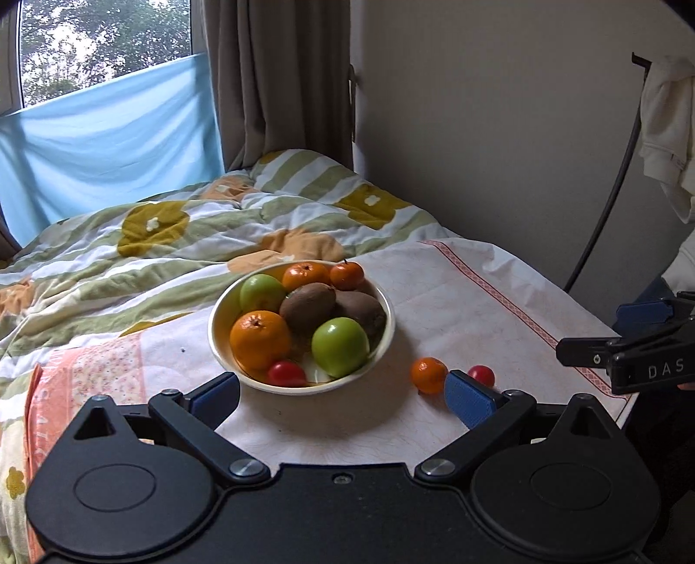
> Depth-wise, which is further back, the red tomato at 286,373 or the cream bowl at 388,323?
The cream bowl.
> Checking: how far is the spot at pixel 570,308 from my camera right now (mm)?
Approximately 338 millimeters.
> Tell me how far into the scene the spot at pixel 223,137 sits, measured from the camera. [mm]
Approximately 1165 millimeters.
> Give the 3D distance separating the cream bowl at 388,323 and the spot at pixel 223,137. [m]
Approximately 1.220 meters.
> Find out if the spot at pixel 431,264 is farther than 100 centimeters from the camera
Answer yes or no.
No.
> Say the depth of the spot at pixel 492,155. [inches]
Approximately 33.4 inches.
